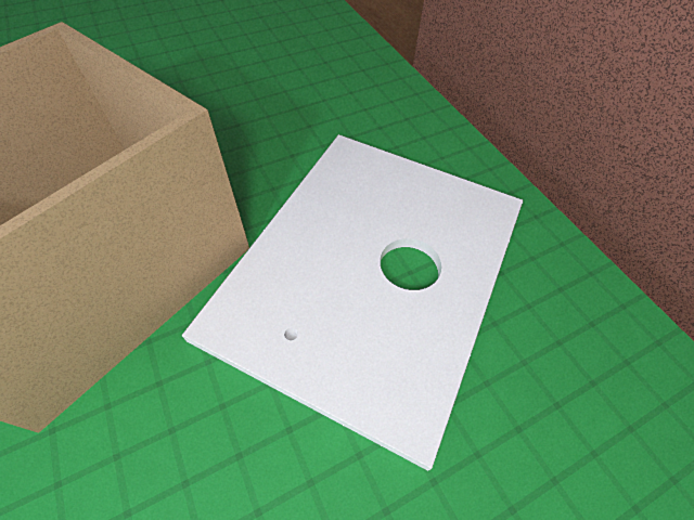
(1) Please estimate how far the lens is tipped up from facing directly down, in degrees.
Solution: approx. 33 deg
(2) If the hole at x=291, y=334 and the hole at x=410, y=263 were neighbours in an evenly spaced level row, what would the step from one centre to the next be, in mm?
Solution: approx. 96 mm
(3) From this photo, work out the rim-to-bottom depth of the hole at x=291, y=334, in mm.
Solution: approx. 6 mm
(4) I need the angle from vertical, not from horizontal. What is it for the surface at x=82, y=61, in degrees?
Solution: approx. 0 deg
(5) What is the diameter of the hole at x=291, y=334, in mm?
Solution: approx. 8 mm
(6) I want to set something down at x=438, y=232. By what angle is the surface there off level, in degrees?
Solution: approx. 0 deg
